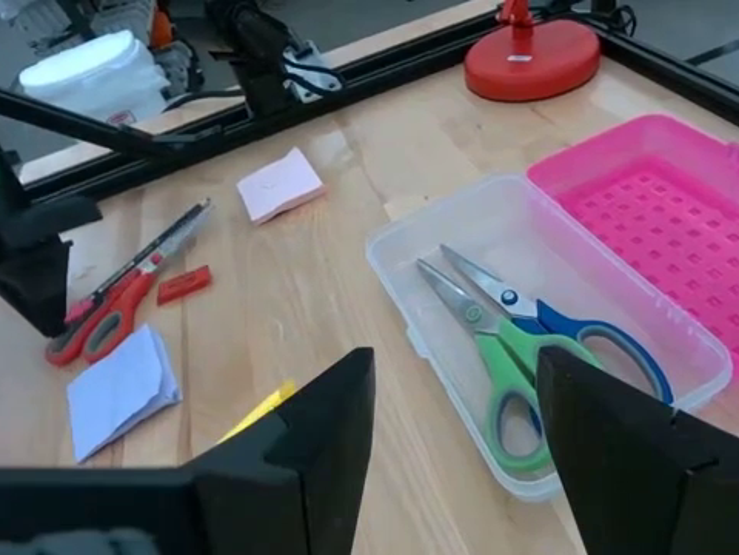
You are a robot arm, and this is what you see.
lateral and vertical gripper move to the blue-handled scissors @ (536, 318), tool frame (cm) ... 7 right / 8 down
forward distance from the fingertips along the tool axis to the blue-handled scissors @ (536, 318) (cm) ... 19
